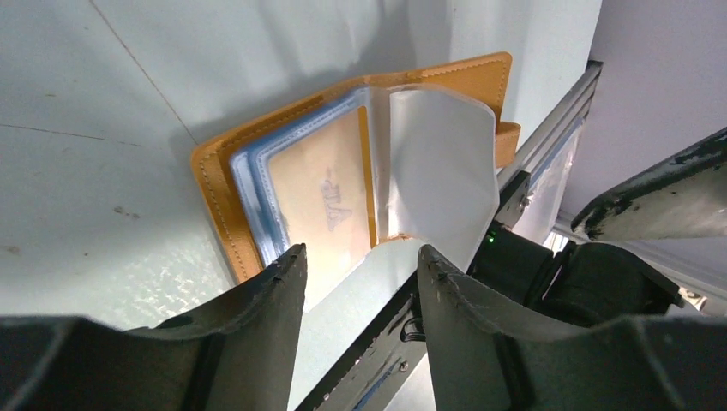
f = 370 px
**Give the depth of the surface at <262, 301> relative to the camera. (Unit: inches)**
3.4

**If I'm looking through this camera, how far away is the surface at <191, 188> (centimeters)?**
12.4

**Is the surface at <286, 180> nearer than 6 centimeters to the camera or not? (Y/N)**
N

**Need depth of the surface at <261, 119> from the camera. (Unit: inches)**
5.2

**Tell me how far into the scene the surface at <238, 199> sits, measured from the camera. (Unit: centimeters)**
13.2

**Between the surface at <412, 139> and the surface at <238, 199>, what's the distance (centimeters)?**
8.3

